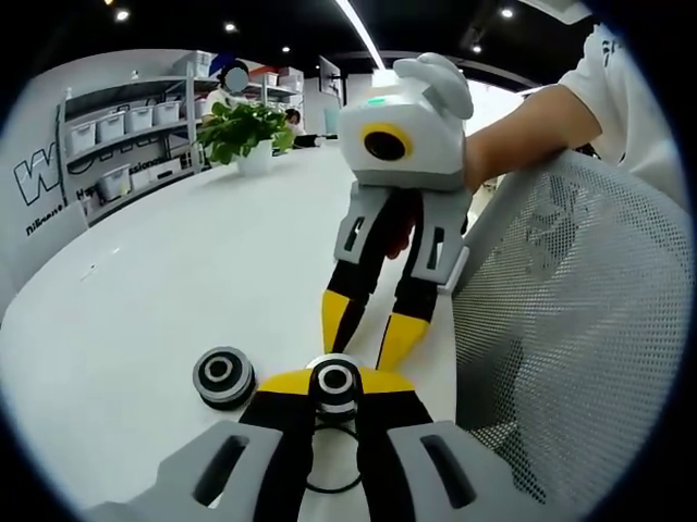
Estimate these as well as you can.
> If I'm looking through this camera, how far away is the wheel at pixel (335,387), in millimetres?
119 mm
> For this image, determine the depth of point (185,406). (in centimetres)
10.8 cm
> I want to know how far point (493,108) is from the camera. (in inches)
144.7 in
